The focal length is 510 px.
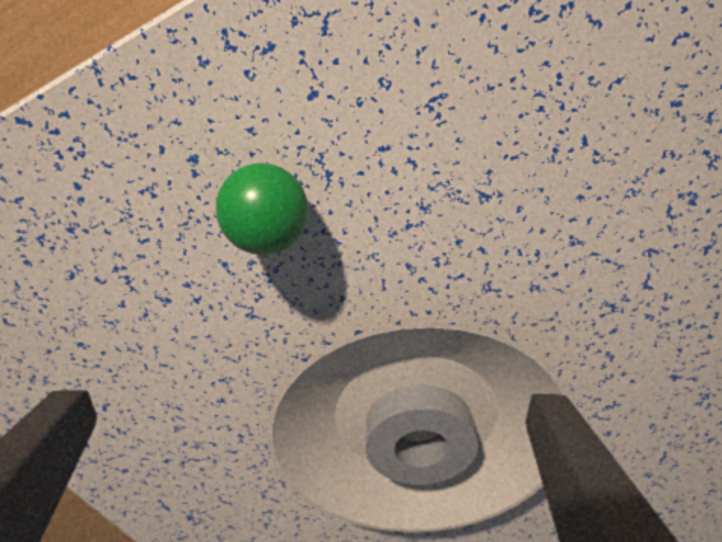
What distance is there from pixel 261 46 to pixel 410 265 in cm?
12.2

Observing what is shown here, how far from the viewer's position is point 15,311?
0.903ft

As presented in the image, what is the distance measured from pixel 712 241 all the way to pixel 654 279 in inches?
1.22

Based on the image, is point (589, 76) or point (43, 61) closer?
point (589, 76)

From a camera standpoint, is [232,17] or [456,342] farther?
[456,342]

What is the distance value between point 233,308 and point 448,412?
0.131 m

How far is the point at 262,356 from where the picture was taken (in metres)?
0.291

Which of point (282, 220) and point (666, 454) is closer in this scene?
point (282, 220)

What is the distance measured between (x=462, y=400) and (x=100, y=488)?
0.260m

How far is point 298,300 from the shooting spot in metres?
0.270

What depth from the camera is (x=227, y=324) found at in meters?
0.279

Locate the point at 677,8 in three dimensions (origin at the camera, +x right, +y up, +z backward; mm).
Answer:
(123, 102, -197)

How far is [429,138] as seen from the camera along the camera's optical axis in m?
0.224

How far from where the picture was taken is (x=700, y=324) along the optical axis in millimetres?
277

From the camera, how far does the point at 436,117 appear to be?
22.0 centimetres

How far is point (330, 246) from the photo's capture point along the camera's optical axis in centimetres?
25.3

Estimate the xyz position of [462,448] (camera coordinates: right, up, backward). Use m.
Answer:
(0.059, -0.104, -0.297)

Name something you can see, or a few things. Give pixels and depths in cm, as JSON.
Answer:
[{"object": "ball", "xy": [262, 209], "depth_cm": 20.2}, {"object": "plate", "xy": [379, 367], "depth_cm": 28.9}]
